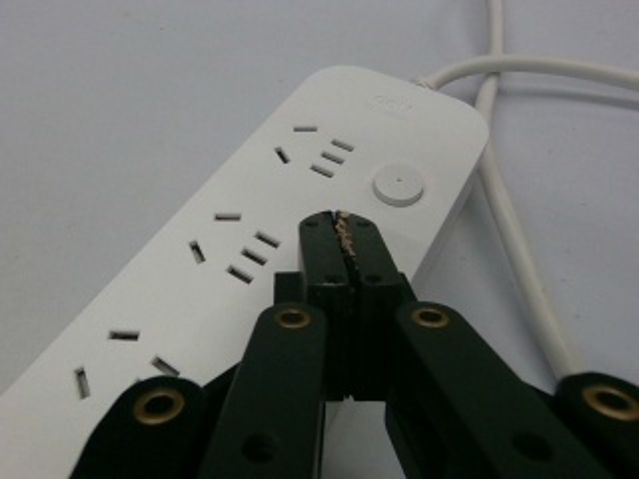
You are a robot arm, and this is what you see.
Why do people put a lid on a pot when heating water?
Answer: A lid keeps heat in, so the water boils sooner.
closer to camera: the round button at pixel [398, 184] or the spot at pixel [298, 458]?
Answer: The spot at pixel [298, 458].
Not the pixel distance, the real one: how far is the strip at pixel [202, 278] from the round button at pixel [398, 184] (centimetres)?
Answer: 6.1 cm.
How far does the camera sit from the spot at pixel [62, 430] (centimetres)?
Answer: 8.9 cm.
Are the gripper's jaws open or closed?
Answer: The gripper's jaws are closed.
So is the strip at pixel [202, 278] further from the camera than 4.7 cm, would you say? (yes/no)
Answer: Yes.
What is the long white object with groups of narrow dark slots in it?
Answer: It is a power strip.
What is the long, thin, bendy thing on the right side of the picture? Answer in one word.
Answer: Cable
